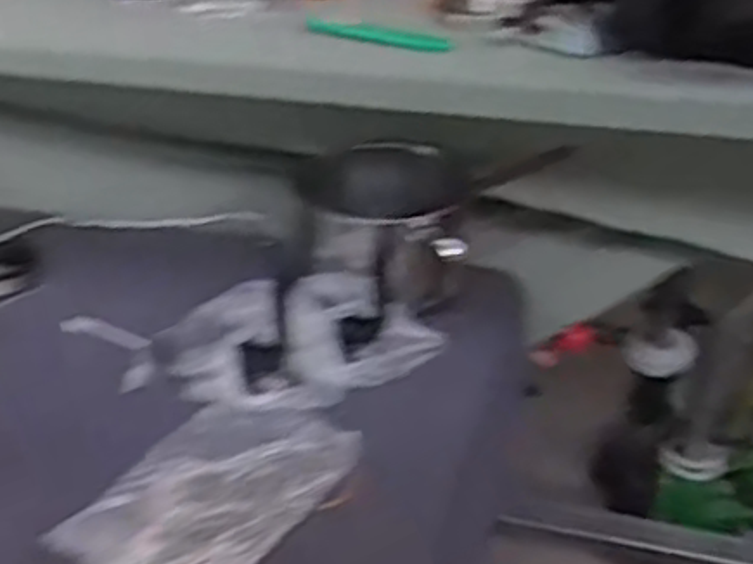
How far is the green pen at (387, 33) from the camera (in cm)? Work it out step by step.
Edges: (306, 23), (451, 46)
True size parallel to the image plane ≈ 10.7 cm
Size in pixels = √((451 − 306)² + (46 − 23)²) = 147 px
Focal length ≈ 1040 px
Depth = focal length × true size ÷ size in pixels = 1040 × 10.7 ÷ 147 = 75.7 cm
